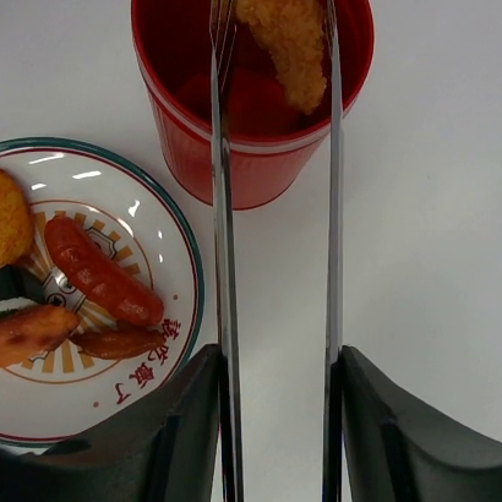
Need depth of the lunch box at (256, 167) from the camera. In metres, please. The depth is 0.244 m.
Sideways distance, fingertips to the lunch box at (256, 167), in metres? Probably 0.012 m to the left.
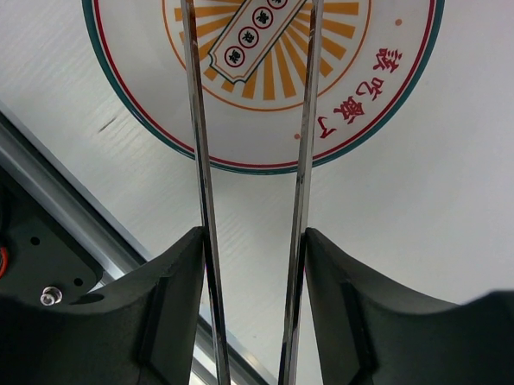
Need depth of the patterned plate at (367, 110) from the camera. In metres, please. The depth is 0.206 m.
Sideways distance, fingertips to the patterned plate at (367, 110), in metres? Probably 0.069 m to the right.
